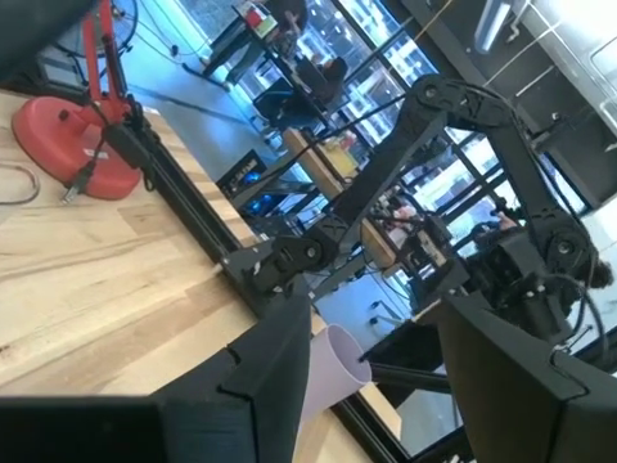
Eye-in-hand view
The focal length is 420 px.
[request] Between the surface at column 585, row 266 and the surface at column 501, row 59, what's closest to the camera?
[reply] the surface at column 585, row 266
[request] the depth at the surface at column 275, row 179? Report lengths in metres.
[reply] about 2.061 m
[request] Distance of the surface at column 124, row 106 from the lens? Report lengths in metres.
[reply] about 0.521 m
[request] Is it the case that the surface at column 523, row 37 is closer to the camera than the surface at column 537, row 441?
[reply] no
